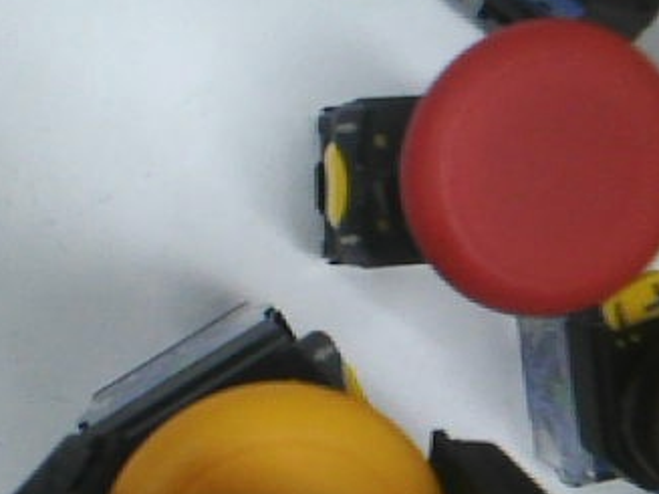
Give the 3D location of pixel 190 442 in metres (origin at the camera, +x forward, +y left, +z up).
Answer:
(0.106, 0.015, -0.021)

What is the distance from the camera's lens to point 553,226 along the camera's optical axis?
0.13 metres

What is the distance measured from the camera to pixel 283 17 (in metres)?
0.20

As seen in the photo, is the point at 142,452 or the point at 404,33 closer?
the point at 142,452

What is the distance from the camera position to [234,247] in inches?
7.80

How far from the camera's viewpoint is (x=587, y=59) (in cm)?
12.9

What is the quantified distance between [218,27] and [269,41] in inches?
0.41

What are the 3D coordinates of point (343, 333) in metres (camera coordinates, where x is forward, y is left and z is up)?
(0.203, -0.003, -0.018)

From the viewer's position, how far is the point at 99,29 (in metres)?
0.19

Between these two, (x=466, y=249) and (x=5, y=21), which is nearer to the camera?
(x=466, y=249)

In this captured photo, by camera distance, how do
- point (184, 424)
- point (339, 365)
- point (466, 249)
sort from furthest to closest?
point (339, 365)
point (466, 249)
point (184, 424)

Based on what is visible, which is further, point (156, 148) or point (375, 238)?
point (156, 148)

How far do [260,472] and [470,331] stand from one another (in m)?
0.11

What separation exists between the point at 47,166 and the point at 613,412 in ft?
0.38

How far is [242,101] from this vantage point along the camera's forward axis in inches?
7.77

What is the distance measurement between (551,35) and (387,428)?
0.181ft

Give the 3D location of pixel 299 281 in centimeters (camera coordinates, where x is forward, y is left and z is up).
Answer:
(20.1, 0.6, -0.7)

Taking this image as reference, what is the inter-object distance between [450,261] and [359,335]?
0.08m

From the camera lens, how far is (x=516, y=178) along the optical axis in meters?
0.13

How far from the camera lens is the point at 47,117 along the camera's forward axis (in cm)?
19.0

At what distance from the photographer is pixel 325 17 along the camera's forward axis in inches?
7.87

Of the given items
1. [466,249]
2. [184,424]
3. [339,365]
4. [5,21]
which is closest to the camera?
[184,424]

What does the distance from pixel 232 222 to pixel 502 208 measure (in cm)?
8.1
